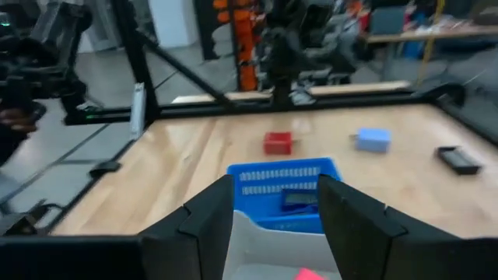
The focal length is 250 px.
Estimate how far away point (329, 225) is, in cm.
9.0
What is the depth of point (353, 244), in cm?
7.4
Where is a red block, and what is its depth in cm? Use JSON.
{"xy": [277, 139], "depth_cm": 47.9}
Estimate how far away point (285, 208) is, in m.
0.349
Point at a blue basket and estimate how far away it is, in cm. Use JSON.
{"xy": [261, 178], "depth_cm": 37.0}
